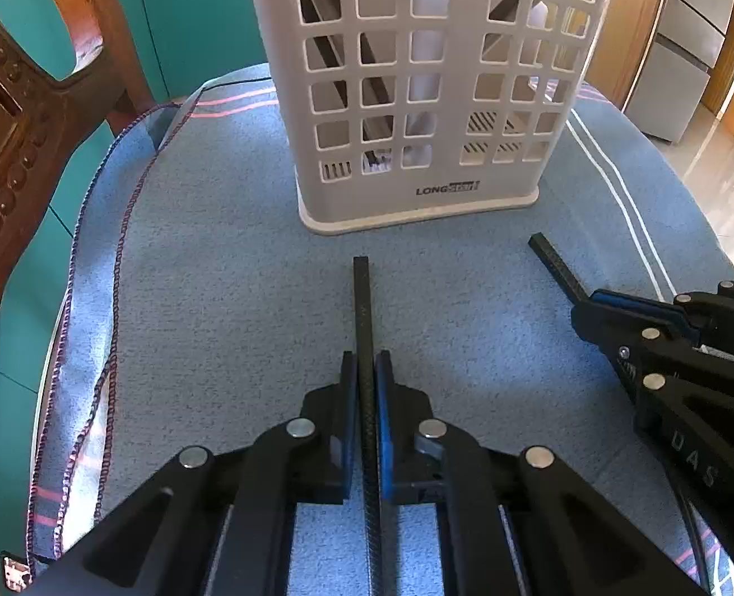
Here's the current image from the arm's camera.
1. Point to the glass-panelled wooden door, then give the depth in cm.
not in the image
2. Camera distance of the white slotted utensil basket at pixel [424, 84]?
about 10.8 centimeters
3. What is the distance between the camera and the cloth at pixel [222, 308]?
about 13.9 centimeters
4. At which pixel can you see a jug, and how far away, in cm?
no jug in view
